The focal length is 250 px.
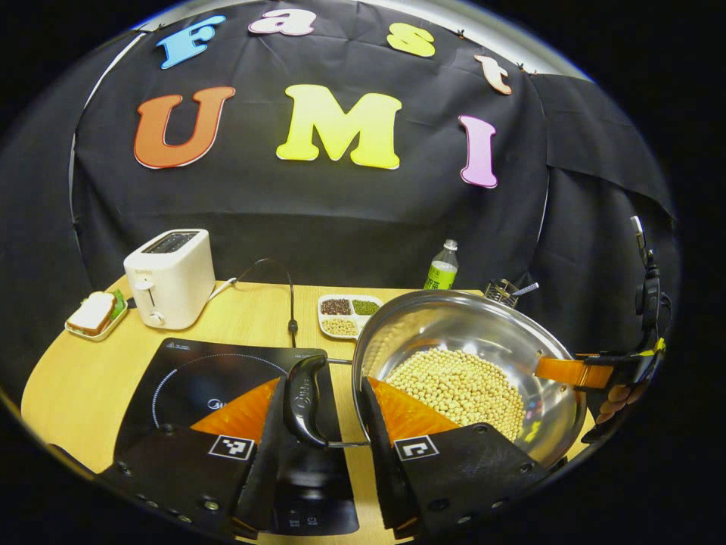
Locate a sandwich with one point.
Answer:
(94, 313)

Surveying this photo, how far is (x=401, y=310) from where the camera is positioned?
0.753ft

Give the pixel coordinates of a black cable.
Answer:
(293,327)

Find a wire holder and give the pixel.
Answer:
(506, 292)

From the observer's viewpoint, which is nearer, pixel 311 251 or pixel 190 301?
pixel 190 301

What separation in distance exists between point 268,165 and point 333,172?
17.5 cm

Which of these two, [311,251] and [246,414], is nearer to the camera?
[246,414]

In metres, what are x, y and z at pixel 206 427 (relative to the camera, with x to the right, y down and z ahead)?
(-0.062, 0.074, 0.064)

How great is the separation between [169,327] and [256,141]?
554 millimetres

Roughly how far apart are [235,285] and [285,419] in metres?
0.533

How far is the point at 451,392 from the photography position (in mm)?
208

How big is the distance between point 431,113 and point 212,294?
829 mm

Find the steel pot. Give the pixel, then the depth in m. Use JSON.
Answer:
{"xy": [484, 334], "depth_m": 0.260}

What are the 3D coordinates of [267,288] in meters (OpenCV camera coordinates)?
(-0.235, 0.043, 0.562)

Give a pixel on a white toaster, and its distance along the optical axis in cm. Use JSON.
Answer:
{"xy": [169, 277], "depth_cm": 30.0}

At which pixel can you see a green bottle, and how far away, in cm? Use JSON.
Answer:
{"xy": [443, 267], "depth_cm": 46.6}

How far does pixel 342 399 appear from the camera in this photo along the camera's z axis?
28.4cm

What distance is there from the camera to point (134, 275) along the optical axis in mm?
268

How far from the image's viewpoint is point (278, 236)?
619 mm

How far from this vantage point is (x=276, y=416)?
8.7cm

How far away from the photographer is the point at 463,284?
2.562ft

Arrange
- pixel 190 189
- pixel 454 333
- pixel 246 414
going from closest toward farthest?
pixel 246 414 → pixel 454 333 → pixel 190 189

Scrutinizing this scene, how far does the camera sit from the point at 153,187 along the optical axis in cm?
43.7
